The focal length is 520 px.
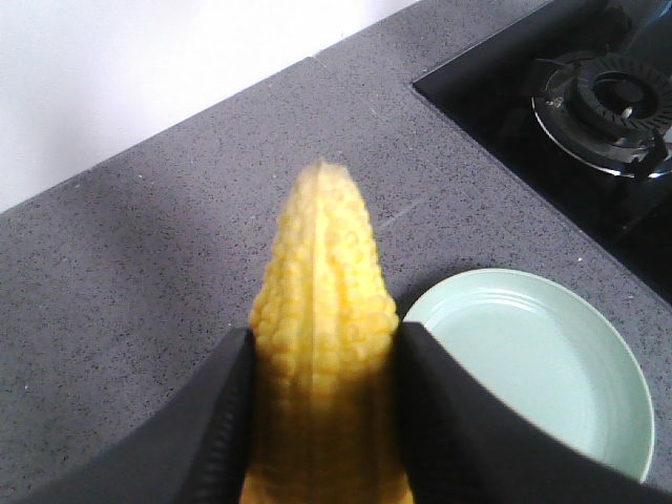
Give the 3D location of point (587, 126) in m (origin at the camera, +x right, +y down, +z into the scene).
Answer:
(0.272, -0.104, 0.544)

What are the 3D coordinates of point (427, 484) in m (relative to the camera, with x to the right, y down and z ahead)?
(0.017, 0.043, 0.086)

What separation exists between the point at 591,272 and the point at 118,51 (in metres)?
0.46

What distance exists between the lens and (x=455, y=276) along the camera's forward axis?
434mm

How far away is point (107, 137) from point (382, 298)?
1.489 ft

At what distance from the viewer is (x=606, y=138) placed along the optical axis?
536 mm

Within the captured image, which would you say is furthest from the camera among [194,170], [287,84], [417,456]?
[287,84]

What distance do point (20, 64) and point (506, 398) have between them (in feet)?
1.47

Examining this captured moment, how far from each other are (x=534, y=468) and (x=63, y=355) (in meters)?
0.43

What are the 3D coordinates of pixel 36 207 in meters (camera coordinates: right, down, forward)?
(-0.264, -0.018, 0.482)

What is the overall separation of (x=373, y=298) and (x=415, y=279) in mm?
362

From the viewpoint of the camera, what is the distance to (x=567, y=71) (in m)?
0.57

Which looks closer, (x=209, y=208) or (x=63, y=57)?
(x=63, y=57)

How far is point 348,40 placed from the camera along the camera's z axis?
2.054 ft

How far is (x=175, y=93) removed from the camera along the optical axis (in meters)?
0.51

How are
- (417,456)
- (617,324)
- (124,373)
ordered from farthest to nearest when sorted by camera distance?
(617,324) > (124,373) > (417,456)

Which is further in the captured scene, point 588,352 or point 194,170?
point 194,170

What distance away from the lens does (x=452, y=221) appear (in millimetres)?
498

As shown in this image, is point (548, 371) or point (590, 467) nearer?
point (590, 467)

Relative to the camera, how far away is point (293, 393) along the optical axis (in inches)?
3.95

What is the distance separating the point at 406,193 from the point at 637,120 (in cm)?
24.8

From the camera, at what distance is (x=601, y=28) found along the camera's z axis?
0.66 meters

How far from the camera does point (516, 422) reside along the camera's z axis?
73 millimetres
